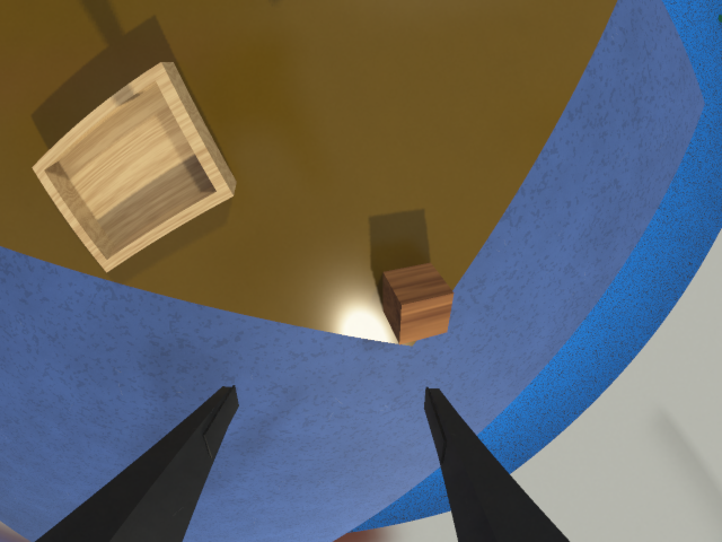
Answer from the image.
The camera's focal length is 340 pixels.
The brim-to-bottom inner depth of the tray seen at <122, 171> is 0.013 m.
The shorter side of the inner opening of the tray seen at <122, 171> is 0.050 m.
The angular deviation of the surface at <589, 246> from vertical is 90°.
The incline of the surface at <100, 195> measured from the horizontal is 0°.
